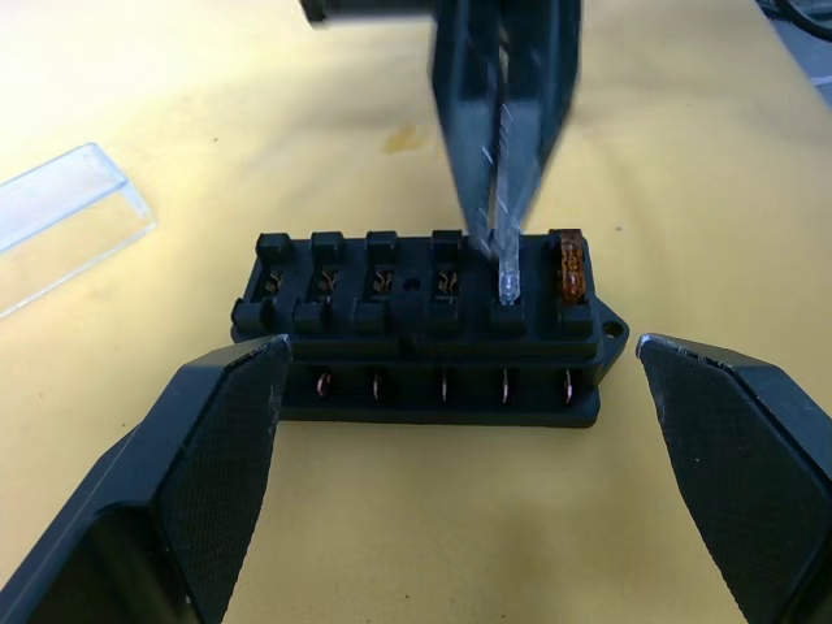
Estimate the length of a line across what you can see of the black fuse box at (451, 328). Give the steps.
Physical span ≈ 10.2 cm
Opposite edges: (233, 328), (627, 328)
Apparent span = 627 - 233 = 394 px
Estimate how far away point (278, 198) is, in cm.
19.3
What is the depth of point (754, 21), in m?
0.232
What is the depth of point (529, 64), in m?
0.110
